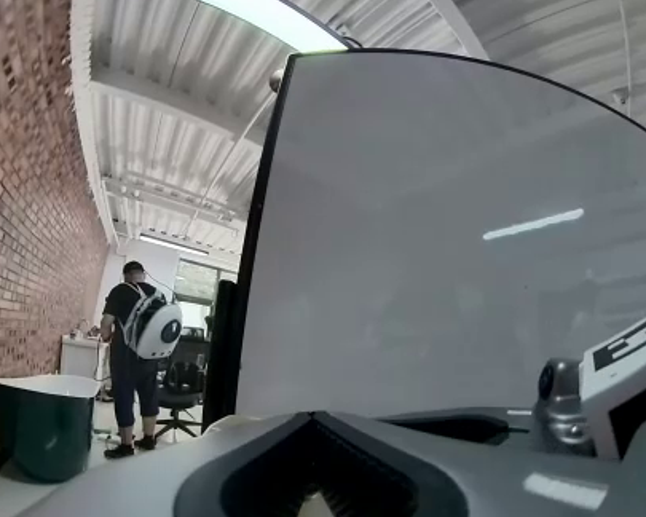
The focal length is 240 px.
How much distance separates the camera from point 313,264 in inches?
11.96

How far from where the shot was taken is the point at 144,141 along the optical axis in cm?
216.3

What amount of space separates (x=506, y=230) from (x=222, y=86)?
2291 mm

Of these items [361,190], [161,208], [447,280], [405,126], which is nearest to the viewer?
[447,280]

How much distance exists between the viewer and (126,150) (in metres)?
2.223

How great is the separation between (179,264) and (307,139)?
3863mm

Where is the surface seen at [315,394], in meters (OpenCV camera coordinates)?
(-0.008, 0.154, 0.244)

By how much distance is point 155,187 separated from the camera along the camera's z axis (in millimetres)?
2794

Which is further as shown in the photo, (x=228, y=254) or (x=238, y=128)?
(x=228, y=254)

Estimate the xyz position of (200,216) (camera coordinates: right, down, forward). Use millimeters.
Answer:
(-1756, -655, 3259)

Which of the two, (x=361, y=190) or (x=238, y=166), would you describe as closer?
(x=361, y=190)

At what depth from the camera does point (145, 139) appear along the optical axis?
214.9cm

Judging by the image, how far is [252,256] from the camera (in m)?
0.315

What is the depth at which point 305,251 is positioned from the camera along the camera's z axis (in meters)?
0.312

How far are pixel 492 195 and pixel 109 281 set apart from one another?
4.508 metres

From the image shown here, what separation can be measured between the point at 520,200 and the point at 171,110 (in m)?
2.314

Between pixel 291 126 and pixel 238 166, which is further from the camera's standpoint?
pixel 238 166

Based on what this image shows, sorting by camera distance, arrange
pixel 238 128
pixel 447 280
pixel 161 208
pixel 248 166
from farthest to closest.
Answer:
1. pixel 161 208
2. pixel 248 166
3. pixel 238 128
4. pixel 447 280

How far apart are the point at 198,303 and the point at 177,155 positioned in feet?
7.163

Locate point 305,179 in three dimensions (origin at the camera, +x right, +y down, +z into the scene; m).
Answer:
(-0.025, -0.117, 0.355)

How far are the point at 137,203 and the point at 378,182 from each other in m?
3.800

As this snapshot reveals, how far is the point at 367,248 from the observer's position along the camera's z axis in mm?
305

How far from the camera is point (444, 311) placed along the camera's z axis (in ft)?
0.869
